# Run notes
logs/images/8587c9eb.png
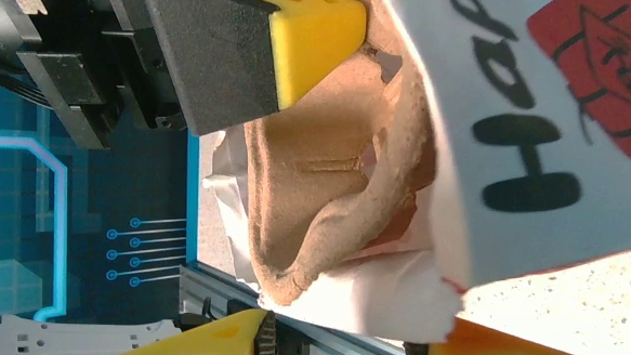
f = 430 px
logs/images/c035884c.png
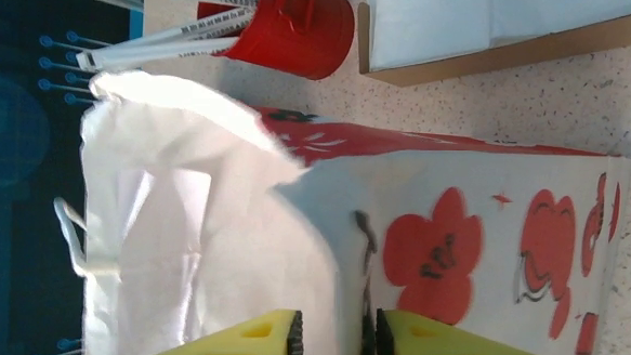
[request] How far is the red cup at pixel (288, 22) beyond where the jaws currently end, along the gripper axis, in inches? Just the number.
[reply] 11.9
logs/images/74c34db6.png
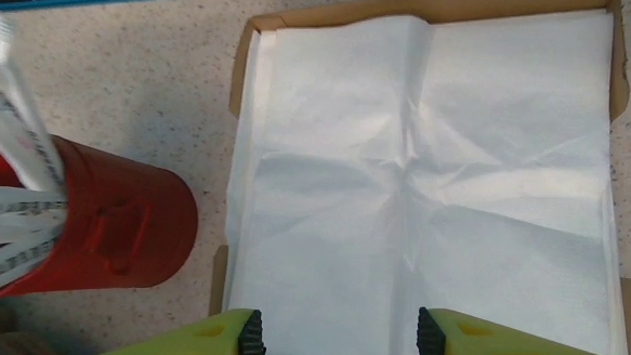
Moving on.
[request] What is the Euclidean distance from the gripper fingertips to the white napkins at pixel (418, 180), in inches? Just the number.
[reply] 5.8
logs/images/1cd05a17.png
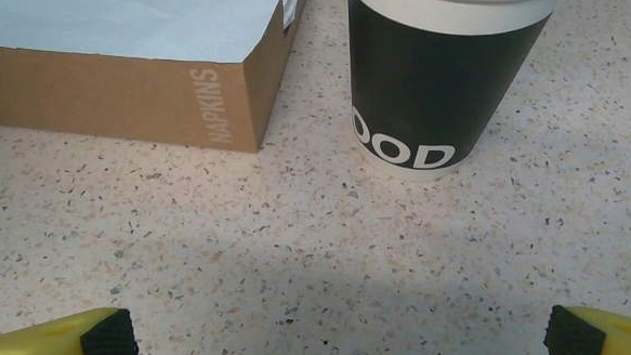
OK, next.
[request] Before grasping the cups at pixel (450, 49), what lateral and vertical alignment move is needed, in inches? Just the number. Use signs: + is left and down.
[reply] -1.5, -1.8
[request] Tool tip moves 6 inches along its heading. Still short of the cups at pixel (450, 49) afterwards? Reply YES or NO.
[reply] NO.
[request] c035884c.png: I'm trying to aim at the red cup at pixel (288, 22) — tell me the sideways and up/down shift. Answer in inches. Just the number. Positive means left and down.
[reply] 1.6, -1.1
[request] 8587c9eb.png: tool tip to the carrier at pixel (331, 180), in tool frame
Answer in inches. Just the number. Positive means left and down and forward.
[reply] 0.1, -0.1, 2.5
